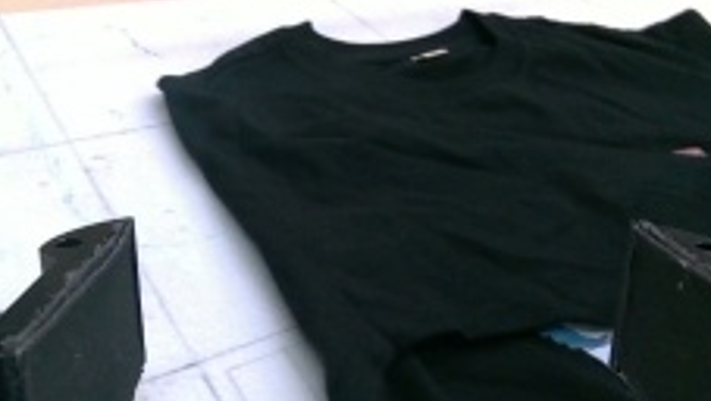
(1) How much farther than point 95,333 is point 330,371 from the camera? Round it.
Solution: 11cm behind.
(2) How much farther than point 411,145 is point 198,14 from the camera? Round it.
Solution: 10cm behind.
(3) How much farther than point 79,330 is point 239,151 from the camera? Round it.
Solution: 20cm behind.
